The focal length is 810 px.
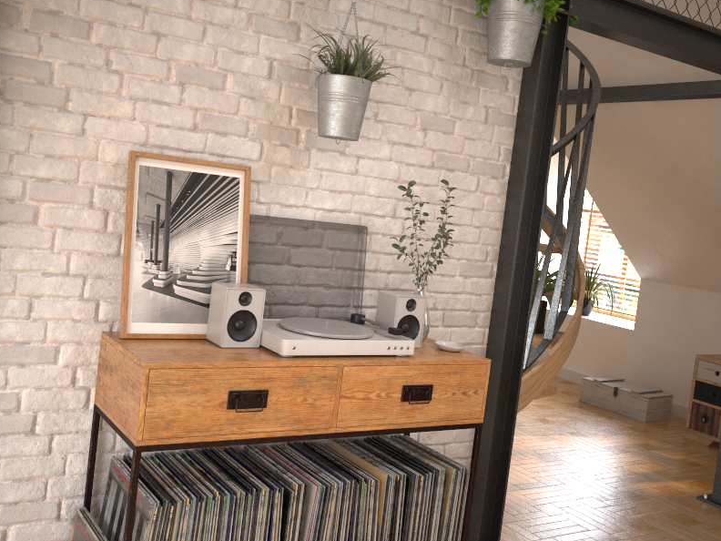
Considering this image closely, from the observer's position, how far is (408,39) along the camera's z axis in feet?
10.0

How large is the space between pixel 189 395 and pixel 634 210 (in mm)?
4980

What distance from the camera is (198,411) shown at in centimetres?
230

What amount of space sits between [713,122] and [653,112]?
419 mm

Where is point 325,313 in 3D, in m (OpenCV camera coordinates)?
(-0.13, 0.16, 2.98)

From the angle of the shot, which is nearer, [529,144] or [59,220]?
[59,220]

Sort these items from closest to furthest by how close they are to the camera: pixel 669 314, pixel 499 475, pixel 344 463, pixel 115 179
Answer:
pixel 115 179
pixel 344 463
pixel 499 475
pixel 669 314

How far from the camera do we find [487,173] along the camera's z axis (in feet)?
11.0

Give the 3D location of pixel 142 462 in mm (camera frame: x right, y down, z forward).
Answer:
(-699, 614, 2612)

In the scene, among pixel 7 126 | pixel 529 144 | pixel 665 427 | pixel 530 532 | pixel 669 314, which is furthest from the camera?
pixel 669 314

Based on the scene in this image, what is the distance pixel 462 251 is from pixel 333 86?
101 cm

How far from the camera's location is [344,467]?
277cm

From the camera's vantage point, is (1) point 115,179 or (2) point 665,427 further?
(2) point 665,427

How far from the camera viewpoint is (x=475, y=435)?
115 inches

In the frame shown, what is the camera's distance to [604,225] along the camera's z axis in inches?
322

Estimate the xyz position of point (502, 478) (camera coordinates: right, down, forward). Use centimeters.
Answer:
(62, 91, 355)

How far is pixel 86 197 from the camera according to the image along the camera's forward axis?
250 cm

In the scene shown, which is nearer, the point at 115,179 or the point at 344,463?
the point at 115,179

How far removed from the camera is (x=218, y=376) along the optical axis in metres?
2.32

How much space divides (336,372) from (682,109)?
3.67 m

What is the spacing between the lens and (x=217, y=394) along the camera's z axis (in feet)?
7.63

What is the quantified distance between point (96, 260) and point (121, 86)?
550 millimetres

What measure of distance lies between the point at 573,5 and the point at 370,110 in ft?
3.67
